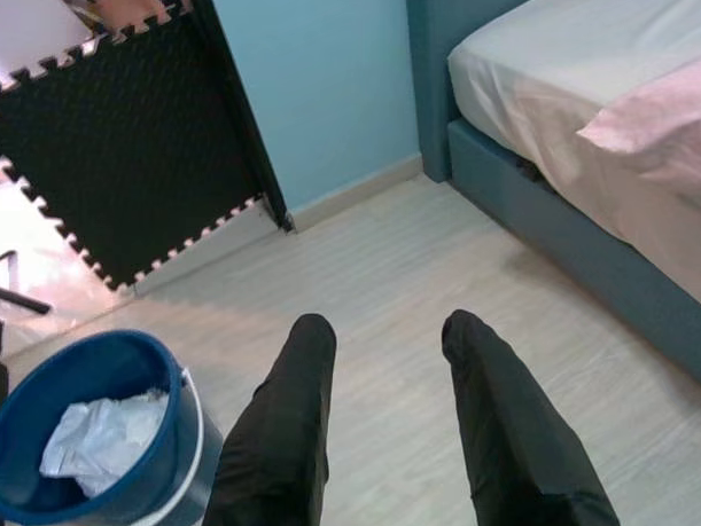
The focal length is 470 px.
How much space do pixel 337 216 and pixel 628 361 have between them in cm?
71.8

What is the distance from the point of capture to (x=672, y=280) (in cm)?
72.0

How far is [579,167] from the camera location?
779 mm

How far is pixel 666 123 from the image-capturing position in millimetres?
557

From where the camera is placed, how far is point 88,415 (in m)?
0.766

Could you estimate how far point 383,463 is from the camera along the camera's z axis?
0.776 meters

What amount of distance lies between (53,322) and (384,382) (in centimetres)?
79.8

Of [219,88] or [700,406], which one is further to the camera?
[219,88]

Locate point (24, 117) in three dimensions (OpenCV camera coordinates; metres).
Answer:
(-0.581, -0.260, 0.841)

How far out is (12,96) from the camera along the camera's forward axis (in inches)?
32.10

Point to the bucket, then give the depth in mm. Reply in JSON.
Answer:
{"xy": [29, 499], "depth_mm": 666}

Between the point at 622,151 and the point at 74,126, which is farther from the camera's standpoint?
the point at 74,126

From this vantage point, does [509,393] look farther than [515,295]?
No

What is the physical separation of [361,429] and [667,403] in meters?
0.511

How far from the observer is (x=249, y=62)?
912mm

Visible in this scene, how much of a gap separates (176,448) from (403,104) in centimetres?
87.4

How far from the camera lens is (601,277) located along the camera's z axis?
88.2 cm

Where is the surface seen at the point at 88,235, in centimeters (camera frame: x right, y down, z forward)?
(-56.3, -5.9, 101.4)
